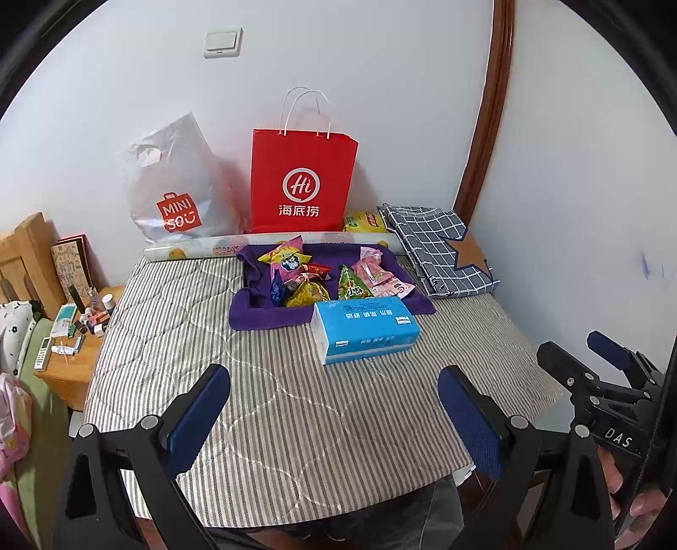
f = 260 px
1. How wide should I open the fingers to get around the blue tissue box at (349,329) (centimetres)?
approx. 9.3 cm
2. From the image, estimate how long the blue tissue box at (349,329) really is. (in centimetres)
approx. 16.5 cm
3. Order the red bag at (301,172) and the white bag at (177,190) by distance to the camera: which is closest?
the white bag
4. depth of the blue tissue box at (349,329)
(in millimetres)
approx. 373 mm
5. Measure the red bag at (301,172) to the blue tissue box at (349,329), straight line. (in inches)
approx. 14.5 in
